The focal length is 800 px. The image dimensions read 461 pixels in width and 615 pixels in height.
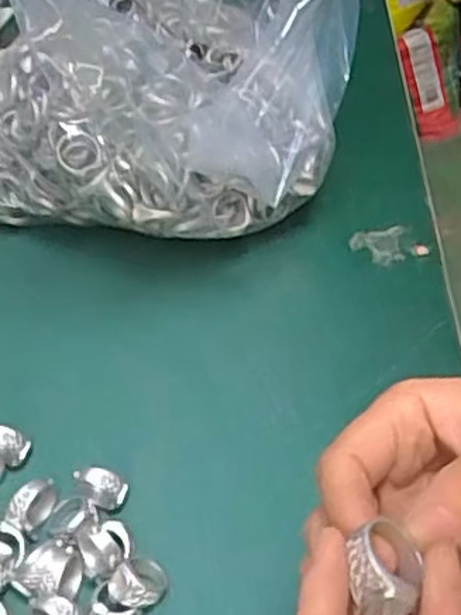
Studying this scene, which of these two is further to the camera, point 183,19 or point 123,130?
point 183,19

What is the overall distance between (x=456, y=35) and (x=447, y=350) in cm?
152.3

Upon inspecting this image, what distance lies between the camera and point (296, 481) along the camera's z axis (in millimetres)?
390

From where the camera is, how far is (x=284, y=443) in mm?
406

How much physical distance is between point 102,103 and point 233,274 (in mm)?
127

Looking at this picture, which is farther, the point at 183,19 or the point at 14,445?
the point at 183,19

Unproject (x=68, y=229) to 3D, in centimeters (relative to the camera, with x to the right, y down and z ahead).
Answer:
(-10.1, -5.0, 51.6)

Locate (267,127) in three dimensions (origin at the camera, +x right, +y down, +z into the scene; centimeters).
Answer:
(2.1, -10.5, 46.1)

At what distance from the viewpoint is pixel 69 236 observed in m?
0.515

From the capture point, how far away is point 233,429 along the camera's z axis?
0.409 metres

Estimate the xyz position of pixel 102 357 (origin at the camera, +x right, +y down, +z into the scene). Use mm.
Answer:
(-67, 26, 439)

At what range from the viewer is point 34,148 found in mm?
472

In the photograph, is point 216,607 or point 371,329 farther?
point 371,329

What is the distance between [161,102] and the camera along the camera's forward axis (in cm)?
46.2

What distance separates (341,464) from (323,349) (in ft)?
0.686

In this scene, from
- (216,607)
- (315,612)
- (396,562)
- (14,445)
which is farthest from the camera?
(14,445)

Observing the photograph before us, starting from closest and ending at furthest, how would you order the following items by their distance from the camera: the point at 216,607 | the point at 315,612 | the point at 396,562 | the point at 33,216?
1. the point at 315,612
2. the point at 396,562
3. the point at 216,607
4. the point at 33,216

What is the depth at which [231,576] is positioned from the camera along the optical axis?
1.173 feet

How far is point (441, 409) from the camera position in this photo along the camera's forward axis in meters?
0.250

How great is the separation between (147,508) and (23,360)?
4.68 inches

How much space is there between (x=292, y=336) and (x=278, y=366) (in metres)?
0.021

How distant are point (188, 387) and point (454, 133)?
1525mm

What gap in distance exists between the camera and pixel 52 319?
18.46 inches
